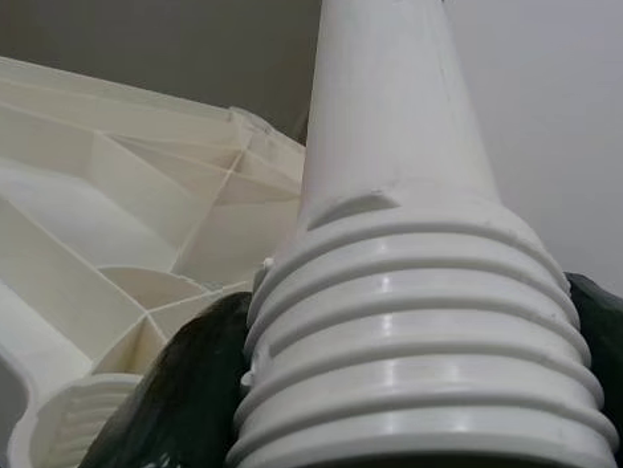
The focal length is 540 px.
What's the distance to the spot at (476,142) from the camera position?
I'd estimate 9.0 cm.
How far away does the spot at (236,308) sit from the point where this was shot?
Looks like 8.0 cm.
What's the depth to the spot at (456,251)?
Its depth is about 6.2 cm.
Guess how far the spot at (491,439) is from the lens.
5.1 cm from the camera.
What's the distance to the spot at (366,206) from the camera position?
Its depth is about 7.0 cm.
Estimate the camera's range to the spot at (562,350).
The camera is 6.0 cm from the spot at (562,350).
